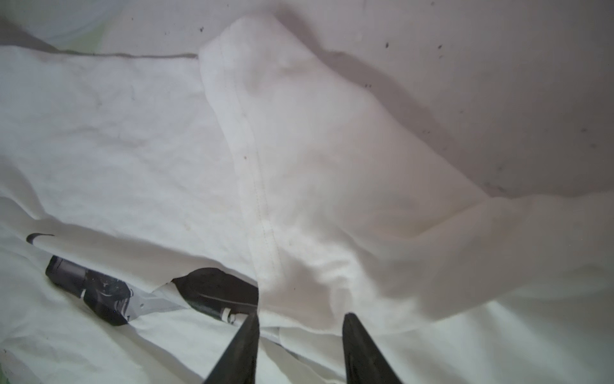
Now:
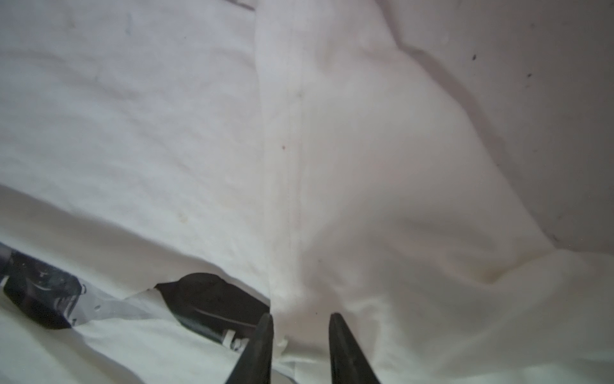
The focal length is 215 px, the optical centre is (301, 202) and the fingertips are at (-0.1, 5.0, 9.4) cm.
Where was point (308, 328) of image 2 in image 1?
[289, 300]
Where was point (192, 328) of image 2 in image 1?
[199, 309]
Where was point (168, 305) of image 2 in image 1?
[180, 293]
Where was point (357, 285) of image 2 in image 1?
[323, 260]
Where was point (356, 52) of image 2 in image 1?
[278, 72]
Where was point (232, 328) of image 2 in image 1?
[229, 306]
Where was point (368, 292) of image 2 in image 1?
[333, 265]
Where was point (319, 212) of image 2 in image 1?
[282, 204]
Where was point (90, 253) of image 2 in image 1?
[130, 263]
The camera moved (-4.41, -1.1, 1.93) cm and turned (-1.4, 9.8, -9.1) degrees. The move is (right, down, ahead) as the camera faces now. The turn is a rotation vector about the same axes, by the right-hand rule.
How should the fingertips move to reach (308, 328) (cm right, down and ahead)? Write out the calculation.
Match in image 1: (289, 300)
Lens distortion: small
Without the rotation = (289, 300) rotated by (1.4, -9.8, 9.1) degrees = (236, 290)
Parallax in x = 236 - 308 = -72 px
Pixels from centre = 236 - 301 = -65 px
Depth = (focal length · move right - pixels from centre · move ahead) / parallax = (215 · (-4.41) - (-65) · 1.93) / (-72) = (-948.15 - (-125.45)) / (-72) = -822.7 / (-72) = 11.4 cm
Right of the camera ≈ 0.4 cm
Down from the camera ≈ 6.2 cm
Offset = (right, down, depth) - fingertips = (0.4, 6.2, 11.4) - (-0.1, 5.0, 9.4) = (0.5, 1.2, 2.0) cm
Would the fingertips close on that exact spot? no
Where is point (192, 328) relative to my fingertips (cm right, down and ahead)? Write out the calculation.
Match in image 1: (199, 309)
Lens distortion: small
Without the rotation = (199, 309) rotated by (1.4, -9.8, 9.1) degrees = (133, 292)
Parallax in x = 133 - 192 = -59 px
Pixels from centre = 133 - 301 = -168 px
Depth = (focal length · move right - pixels from centre · move ahead) / parallax = (215 · (-4.41) - (-168) · 1.93) / (-59) = (-948.15 - (-324.24)) / (-59) = -623.91 / (-59) = 10.6 cm
Right of the camera ≈ -5.3 cm
Down from the camera ≈ 5.8 cm
Offset = (right, down, depth) - fingertips = (-5.3, 5.8, 10.6) - (-0.1, 5.0, 9.4) = (-5.2, 0.8, 1.2) cm
Would the fingertips close on that exact spot? no
